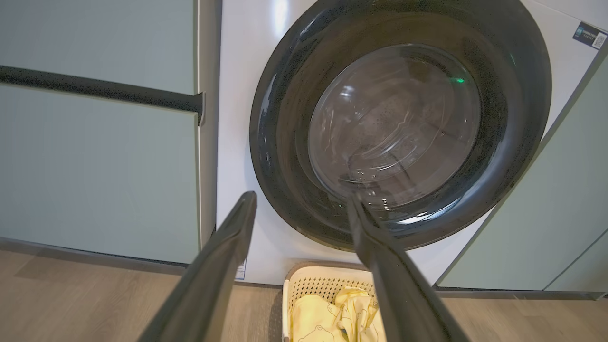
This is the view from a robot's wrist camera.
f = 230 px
farthest of the spot at <270, 145> and the spot at <261, 303> = the spot at <261, 303>
farther-by the spot at <419, 197> vs the spot at <505, 13> = 161mm
the spot at <58, 145> depth from viewpoint = 391mm
the spot at <326, 238> distance from viewpoint = 468mm
the spot at <272, 116> distance to camera = 349mm
estimated 3D distance, the spot at <58, 145> to the spot at <261, 303> = 546mm
